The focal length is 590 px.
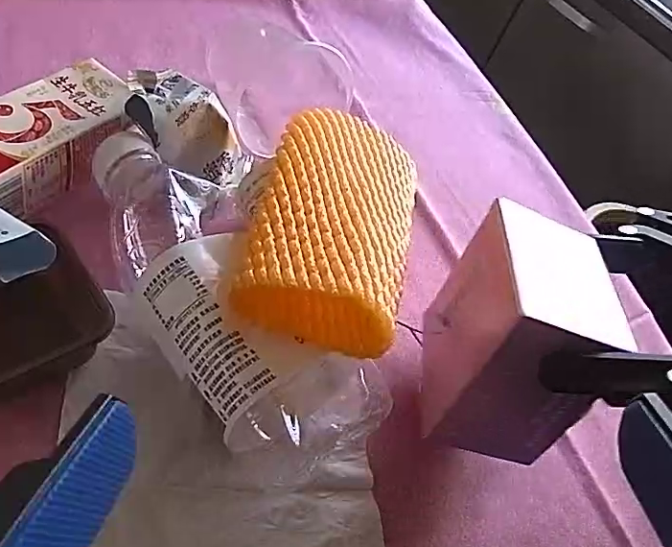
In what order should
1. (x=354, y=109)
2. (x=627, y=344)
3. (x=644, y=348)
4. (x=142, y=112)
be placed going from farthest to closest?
(x=354, y=109) > (x=644, y=348) > (x=142, y=112) > (x=627, y=344)

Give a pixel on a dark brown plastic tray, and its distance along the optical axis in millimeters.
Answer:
[17, 321], 228 millimeters

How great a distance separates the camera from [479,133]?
1.464 ft

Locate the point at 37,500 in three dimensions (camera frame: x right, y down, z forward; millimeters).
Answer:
(-47, 36, 79)

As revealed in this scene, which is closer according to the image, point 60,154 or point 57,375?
point 57,375

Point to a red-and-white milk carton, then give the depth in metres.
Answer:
(27, 133), 0.249 metres

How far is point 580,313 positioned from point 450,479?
100 millimetres

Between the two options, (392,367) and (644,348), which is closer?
(392,367)

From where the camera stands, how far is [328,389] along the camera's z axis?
7.74 inches

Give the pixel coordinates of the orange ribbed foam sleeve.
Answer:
(329, 234)

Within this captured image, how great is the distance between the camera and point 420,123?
1.402 feet

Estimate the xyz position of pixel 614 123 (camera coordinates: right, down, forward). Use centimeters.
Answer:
(41.9, -22.4, 80.1)

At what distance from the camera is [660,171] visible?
30.19 inches

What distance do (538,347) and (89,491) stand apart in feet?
0.507

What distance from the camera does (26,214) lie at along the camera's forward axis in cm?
25.9

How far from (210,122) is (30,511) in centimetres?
23.6

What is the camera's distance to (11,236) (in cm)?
18.0

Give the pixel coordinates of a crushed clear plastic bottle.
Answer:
(228, 340)

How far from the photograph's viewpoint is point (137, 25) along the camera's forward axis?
0.392m

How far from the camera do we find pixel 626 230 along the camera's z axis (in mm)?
256

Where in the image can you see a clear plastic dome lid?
(276, 71)

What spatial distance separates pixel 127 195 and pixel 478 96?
1.121 ft
